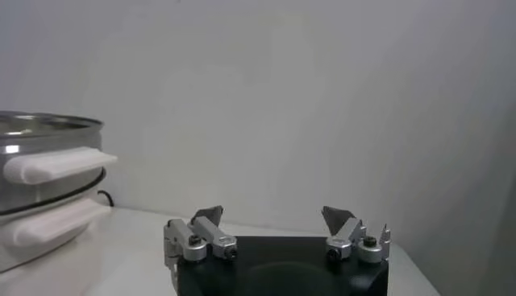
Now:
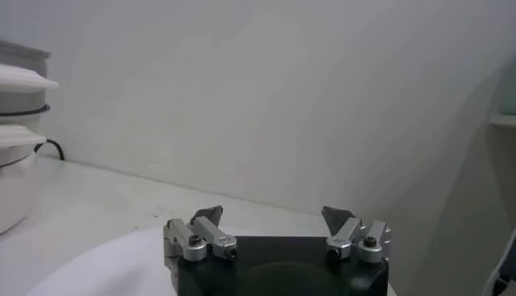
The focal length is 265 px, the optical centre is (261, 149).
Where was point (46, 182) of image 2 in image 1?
[102, 233]
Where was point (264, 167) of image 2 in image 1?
[302, 196]
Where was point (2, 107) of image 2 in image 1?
[71, 186]
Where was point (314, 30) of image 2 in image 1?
[338, 57]
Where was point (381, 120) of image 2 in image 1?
[417, 137]
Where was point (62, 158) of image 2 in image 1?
[111, 205]
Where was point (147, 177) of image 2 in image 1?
[190, 215]
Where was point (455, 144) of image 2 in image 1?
[503, 152]
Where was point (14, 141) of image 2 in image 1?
[86, 217]
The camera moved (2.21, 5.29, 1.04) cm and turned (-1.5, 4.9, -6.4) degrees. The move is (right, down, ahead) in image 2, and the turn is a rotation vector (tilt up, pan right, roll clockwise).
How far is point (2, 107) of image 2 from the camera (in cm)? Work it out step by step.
Match in image 1: (71, 186)
Lens distortion: small
Without the rotation = (71, 186) rotated by (1.5, -4.9, 6.4) degrees = (32, 157)
Shift in y = 157 - 107 = 50 px
Pixels from centre = 157 - 149 = 8 px
Depth = (focal length * move down - pixels from centre * move ahead) / shift = (265 * 5.29 - 8 * 1.04) / 50 = (1401.85 - 8.32) / 50 = 1393.53 / 50 = 27.9 cm
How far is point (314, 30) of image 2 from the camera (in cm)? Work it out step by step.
Match in image 1: (338, 57)
Lens distortion: small
Without the rotation = (338, 57) rotated by (1.5, -4.9, 6.4) degrees = (325, 59)
Shift in y = 59 - 30 = 29 px
Pixels from centre = 59 - 149 = -90 px
Depth = (focal length * move down - pixels from centre * move ahead) / shift = (265 * 5.29 - (-90) * 1.04) / 29 = (1401.85 - (-93.6)) / 29 = 1495.45 / 29 = 51.6 cm
